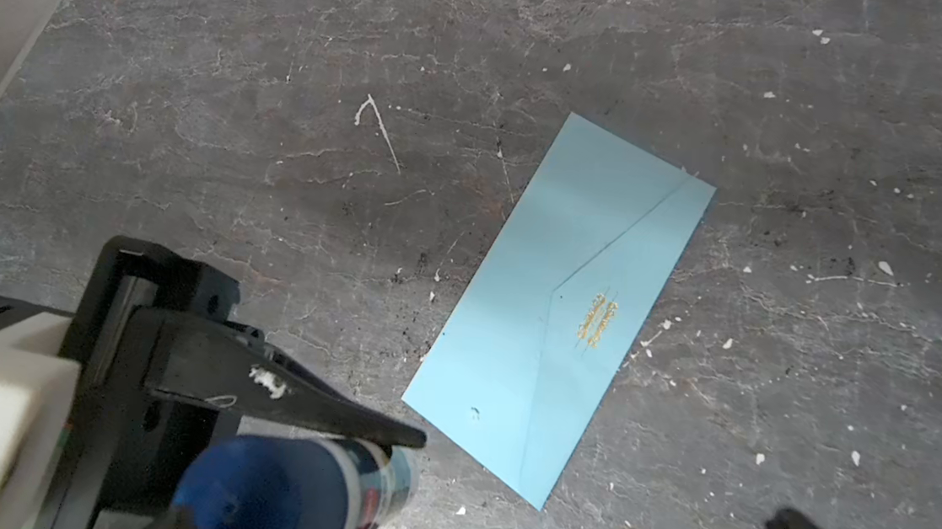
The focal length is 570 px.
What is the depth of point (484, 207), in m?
0.402
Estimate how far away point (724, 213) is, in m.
0.368
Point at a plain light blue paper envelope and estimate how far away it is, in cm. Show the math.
Location: (511, 382)
Endpoints: (470, 454), (640, 150)
Apparent span = √((640 - 470)² + (454 - 150)²) = 348 px
Physical span ≈ 21.8 cm
Distance from the camera = focal length × physical span / apparent span = 570 × 21.8 / 348 = 35.7 cm
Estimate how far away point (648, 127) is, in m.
0.392
